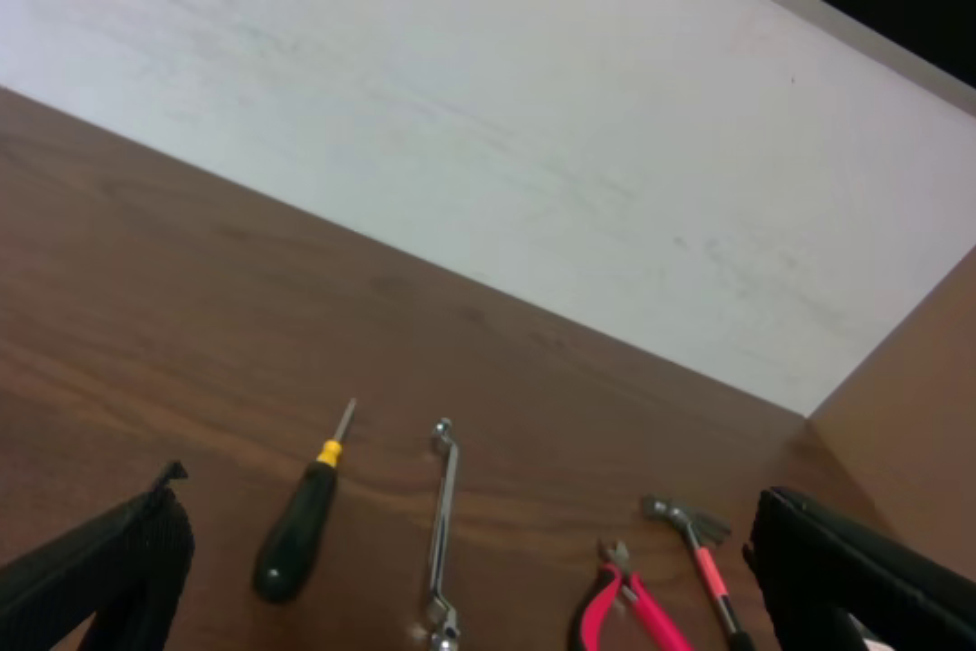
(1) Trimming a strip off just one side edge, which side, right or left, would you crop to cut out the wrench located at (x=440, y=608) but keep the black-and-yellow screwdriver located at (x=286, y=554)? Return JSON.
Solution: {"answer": "right"}
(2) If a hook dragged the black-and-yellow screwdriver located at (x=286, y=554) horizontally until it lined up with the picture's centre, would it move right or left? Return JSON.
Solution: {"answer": "right"}
